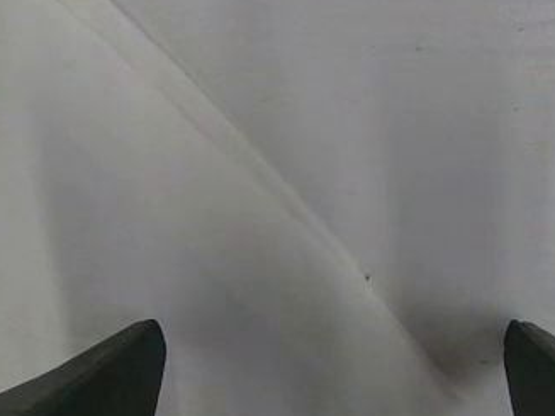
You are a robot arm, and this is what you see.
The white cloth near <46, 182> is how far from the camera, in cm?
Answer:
The white cloth near <46, 182> sits about 15 centimetres away.
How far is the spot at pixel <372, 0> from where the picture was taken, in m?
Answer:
0.13 metres, roughly.
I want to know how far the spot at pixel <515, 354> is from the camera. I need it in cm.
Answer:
Estimated at 14 centimetres.
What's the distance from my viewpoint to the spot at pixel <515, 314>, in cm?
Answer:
Maybe 14 centimetres.
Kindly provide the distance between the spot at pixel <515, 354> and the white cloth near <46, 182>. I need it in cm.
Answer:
About 11 centimetres apart.
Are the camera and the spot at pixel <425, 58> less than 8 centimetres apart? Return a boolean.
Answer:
False
